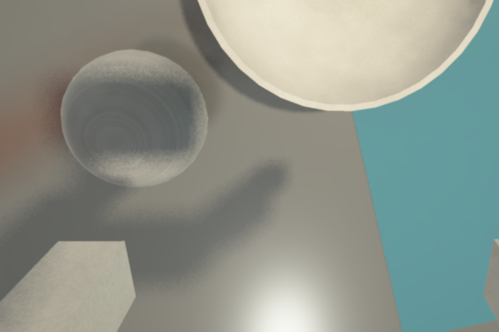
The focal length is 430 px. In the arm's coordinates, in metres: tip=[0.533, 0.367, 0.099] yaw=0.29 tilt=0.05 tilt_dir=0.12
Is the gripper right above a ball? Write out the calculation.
Ball: pixel (134, 118)
Going straight down, the gripper lands at: (292, 84)
Offset right in the image ≈ -0.067 m
Offset up in the image ≈ 0.002 m
Image right, in the arm's axes = (cos(yaw), sin(yaw)) = (cos(0.29), sin(0.29)) = (0.958, 0.286)
Image up, in the arm's axes = (-sin(yaw), cos(yaw)) = (-0.286, 0.958)
Move = offset right × image right + offset up × image up = -0.067 × (0.958, 0.286) + 0.002 × (-0.286, 0.958) = (-0.065, -0.017) m
New position = tip + move = (0.533, 0.367) + (-0.065, -0.017) = (0.468, 0.350) m
Length of the move = √((-0.065)² + (-0.017)²) = 0.067 m
Lined up (within 0.02 m)? 0.067 ≥ 0.02, so no
